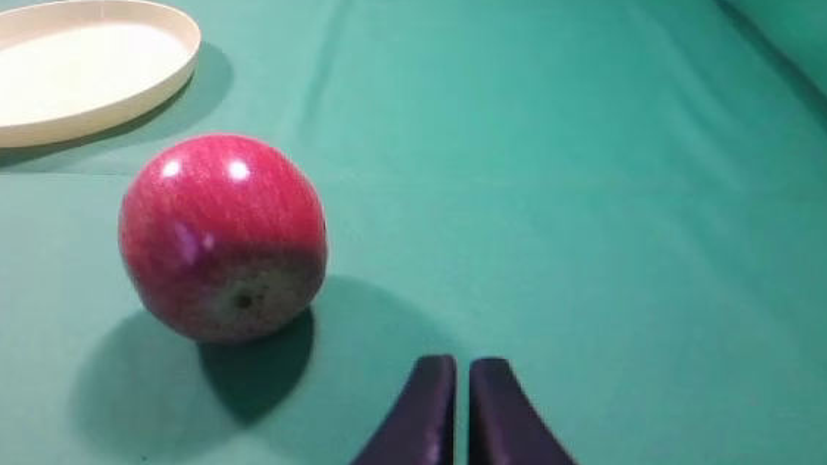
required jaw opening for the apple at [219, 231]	74 millimeters
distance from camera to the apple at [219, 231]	260 millimeters
